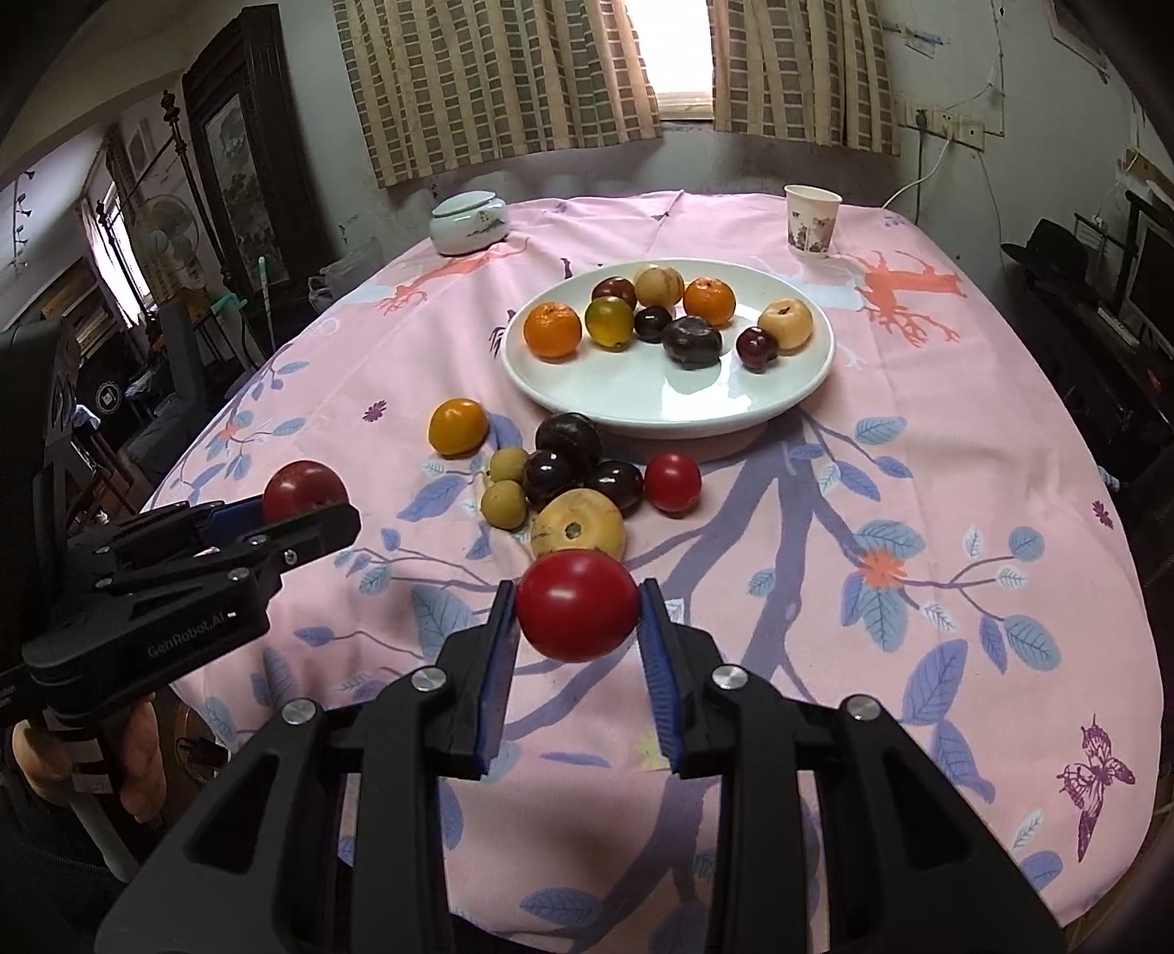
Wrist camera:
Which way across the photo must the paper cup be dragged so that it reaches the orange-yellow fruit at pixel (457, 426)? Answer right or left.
left

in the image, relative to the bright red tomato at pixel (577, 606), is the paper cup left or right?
right

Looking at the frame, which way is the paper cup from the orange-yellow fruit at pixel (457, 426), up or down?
up

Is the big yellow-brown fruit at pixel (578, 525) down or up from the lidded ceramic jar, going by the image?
down

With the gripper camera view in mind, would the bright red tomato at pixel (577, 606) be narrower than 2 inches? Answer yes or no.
yes

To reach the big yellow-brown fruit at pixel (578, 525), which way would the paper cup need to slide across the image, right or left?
left

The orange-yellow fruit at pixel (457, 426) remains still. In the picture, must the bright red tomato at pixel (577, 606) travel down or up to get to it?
up

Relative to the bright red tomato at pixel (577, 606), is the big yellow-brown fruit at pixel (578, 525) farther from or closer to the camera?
farther

